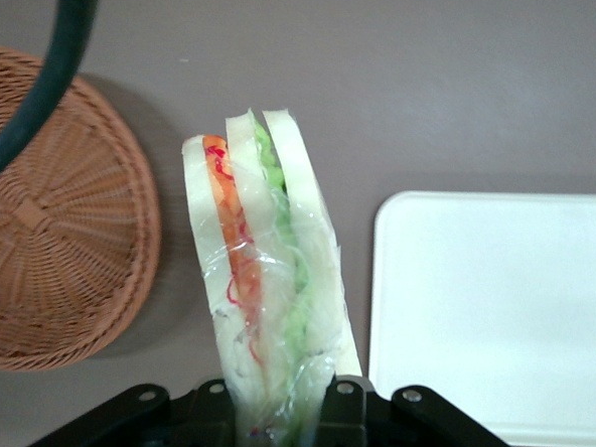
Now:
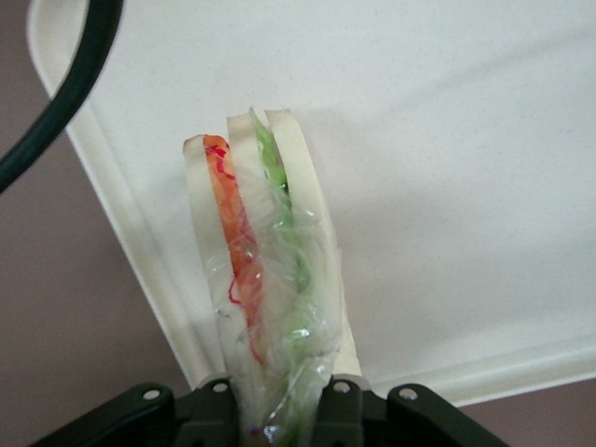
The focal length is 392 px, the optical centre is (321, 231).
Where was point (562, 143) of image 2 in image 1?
[589, 333]
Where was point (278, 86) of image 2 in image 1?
[478, 266]
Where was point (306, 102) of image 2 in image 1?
[487, 277]
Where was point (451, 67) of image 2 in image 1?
[554, 286]
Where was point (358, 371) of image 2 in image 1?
moved
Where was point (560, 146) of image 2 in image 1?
[587, 334]
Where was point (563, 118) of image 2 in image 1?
[593, 323]
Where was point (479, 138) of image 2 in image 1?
[555, 319]
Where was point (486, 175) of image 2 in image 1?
[552, 336]
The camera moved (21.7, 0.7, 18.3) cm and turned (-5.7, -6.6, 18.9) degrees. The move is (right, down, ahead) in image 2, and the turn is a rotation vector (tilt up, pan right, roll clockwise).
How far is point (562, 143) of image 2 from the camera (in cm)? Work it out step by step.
In image 1: (589, 333)
Lens distortion: small
With the camera's turn undone = (589, 333) rotated by (5.7, 6.6, -18.9) degrees = (672, 194)
Disparity in x = 672 - 562 = 110 px
Pixels from centre = 672 - 321 = 351 px
Depth = (focal length × move right - pixels from centre × move ahead) / disparity = (392 × 21.7 - 351 × 18.3) / 110 = (8506.4 - 6423.3) / 110 = 2083.1 / 110 = 18.9 cm
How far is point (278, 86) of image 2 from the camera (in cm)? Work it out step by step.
In image 1: (478, 266)
Lens distortion: small
With the camera's turn undone = (478, 266) rotated by (5.7, 6.6, -18.9) degrees = (530, 165)
Disparity in x = 530 - 278 = 252 px
Pixels from centre = 530 - 321 = 209 px
Depth = (focal length × move right - pixels from centre × move ahead) / disparity = (392 × 21.7 - 209 × 18.3) / 252 = (8506.4 - 3824.7) / 252 = 4681.7 / 252 = 18.6 cm
